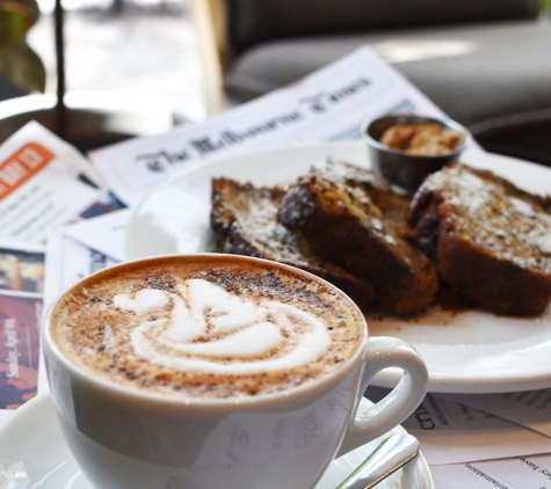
**Question:** In this picture, how far from the camera is the newspaper at <268, 124> in centimeters? Format: JSON
**Answer:** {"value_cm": 63.8}

**Question:** how long the coffee cup rim at <204, 401> in real life
In centimeters, please. Format: JSON
**Answer:** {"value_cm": 8.6}

**Question:** What distance is there between the coffee cup rim at <204, 401> and the white cup handle at <394, 399> in centimeters? Format: JSON
**Answer:** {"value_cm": 7.0}

